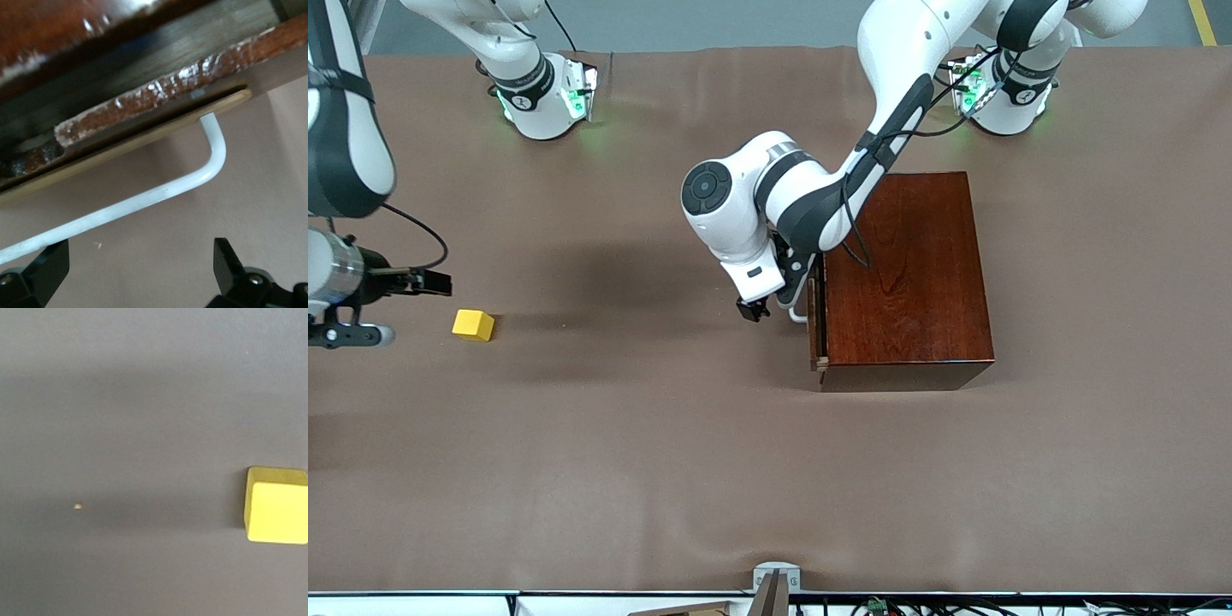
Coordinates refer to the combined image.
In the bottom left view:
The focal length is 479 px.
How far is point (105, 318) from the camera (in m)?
0.369
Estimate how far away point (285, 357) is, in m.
0.382
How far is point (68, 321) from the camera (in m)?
0.369
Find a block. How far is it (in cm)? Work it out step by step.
Pixel: (280, 507)
Edges: (276, 543), (282, 469)
Apparent size = sqrt((282 - 276)**2 + (543 - 469)**2) = 74 px
Actual size ~ 6.3 cm
Depth = focal length * actual size / apparent size = 479 * 6.3 / 74 = 40.8 cm
